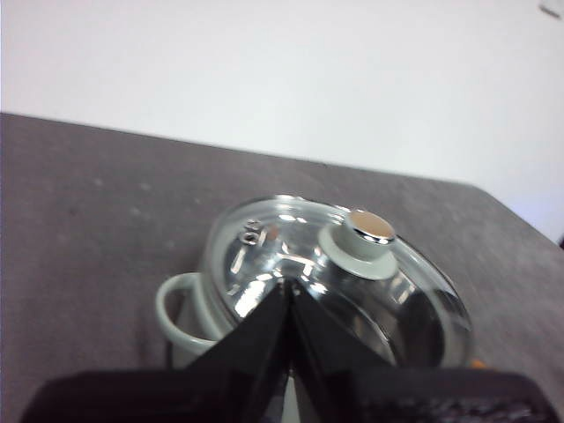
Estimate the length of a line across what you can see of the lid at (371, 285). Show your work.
Real size ~ 24.7 cm
Opposite edges: (208, 243), (465, 309)
Size in pixels = sqrt((465 - 208)**2 + (309 - 243)**2) = 265 px
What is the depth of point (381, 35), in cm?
83.2
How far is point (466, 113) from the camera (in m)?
1.038
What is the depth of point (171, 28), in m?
0.689
